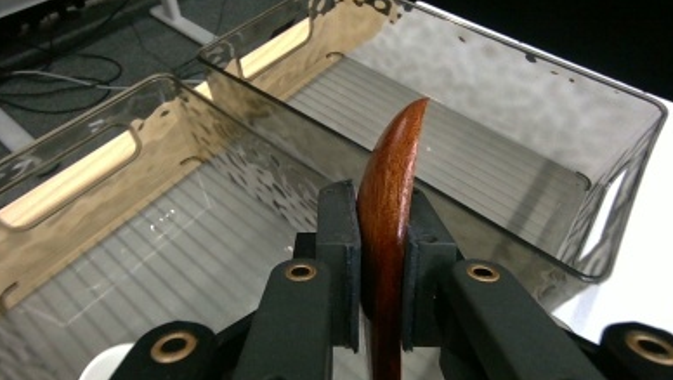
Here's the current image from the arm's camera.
Which is more close to camera, the spot at pixel (538, 273) or the smoky translucent plastic bins at pixel (522, 111)?
Answer:
spot at pixel (538, 273)
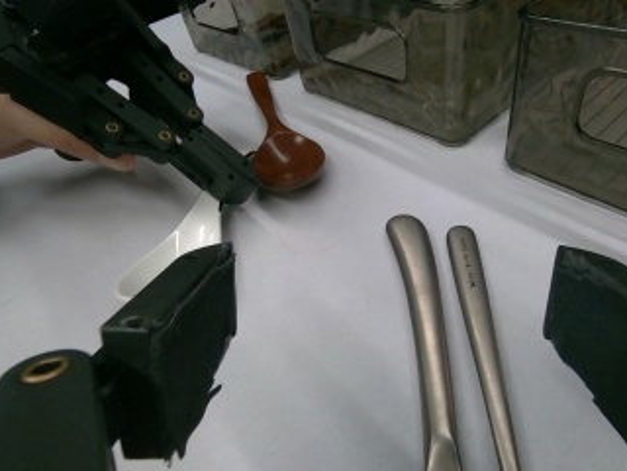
Which is more close to camera, the spot at pixel (473, 344) or the spot at pixel (161, 371)?
Answer:
spot at pixel (161, 371)
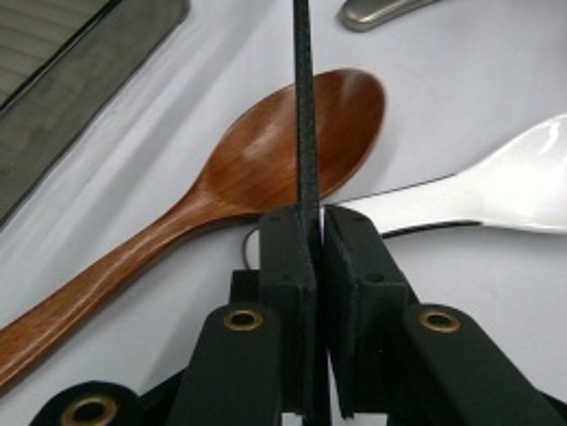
Which is more close to camera, the spot at pixel (383, 251) or the spot at pixel (192, 366)?
Answer:
spot at pixel (192, 366)
